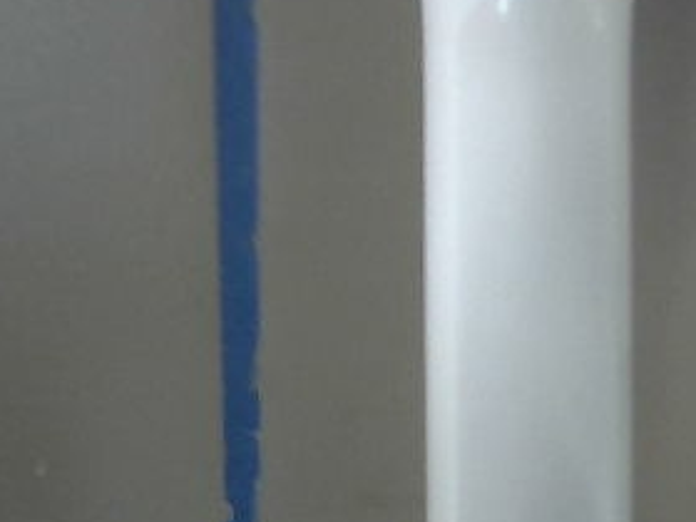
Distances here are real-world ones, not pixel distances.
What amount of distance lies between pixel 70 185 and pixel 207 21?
51 millimetres

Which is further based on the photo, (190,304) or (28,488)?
(28,488)

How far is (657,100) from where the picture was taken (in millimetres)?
280

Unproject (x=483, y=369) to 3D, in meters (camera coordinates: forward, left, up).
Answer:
(0.127, -0.015, -0.012)

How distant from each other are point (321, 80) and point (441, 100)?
14.4 centimetres

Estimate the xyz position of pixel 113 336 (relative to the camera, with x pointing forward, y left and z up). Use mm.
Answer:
(296, 59, -19)

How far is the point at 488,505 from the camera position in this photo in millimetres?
129

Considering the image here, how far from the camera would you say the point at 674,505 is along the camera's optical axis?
0.347m

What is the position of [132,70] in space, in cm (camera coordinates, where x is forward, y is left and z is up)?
(26.3, 4.8, 4.3)

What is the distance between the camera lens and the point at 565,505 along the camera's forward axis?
0.423 feet

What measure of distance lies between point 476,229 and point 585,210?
0.040 ft

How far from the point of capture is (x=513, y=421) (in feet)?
0.418

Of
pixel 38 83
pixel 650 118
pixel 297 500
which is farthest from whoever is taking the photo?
pixel 297 500

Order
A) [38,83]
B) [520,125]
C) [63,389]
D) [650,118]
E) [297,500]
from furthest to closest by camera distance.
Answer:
1. [297,500]
2. [63,389]
3. [650,118]
4. [38,83]
5. [520,125]

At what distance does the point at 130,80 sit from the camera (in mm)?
264

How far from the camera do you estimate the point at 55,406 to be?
30.5cm

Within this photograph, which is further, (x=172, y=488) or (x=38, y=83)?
(x=172, y=488)

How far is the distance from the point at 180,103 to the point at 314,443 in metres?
0.106

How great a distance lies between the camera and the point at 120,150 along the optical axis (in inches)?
10.70

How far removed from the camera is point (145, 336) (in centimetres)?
29.7

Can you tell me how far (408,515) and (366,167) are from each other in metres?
0.113

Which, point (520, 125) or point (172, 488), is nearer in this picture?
point (520, 125)

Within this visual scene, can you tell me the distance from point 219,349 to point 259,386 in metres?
0.016
